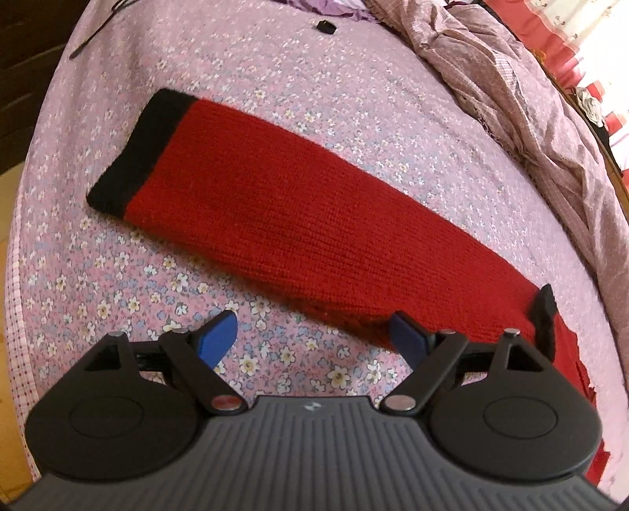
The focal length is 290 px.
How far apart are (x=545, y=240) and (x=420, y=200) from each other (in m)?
0.341

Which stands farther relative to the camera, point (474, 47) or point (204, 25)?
point (474, 47)

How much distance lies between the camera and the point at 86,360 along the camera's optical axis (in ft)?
0.218

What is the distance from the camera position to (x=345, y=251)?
172mm

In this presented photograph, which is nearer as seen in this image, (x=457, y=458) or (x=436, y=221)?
(x=457, y=458)

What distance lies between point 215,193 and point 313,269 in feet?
0.239

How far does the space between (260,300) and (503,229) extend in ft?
1.037

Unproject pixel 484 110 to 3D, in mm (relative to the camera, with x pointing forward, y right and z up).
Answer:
(472, 342, 273)

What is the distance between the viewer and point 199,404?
6.1cm

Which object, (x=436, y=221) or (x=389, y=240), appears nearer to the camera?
(x=389, y=240)

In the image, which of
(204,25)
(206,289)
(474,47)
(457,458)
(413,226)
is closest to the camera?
(457,458)

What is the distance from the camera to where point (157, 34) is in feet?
0.695

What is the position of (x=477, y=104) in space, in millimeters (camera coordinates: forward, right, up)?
(473, 328, 284)

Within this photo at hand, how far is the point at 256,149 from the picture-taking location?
0.182 meters

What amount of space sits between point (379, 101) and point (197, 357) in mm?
336

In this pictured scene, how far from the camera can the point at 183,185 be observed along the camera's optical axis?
0.528 feet

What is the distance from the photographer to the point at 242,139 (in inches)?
7.18

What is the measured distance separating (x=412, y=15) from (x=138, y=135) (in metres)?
0.684

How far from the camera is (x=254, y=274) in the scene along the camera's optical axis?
15.4 cm

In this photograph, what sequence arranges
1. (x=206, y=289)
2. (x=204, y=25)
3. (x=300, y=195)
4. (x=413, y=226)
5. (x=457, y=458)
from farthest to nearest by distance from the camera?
(x=204, y=25)
(x=413, y=226)
(x=300, y=195)
(x=206, y=289)
(x=457, y=458)

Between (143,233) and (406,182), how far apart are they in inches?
8.59

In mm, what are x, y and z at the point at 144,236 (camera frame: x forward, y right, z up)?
(152, -100, 6)

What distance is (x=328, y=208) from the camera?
18.1 cm
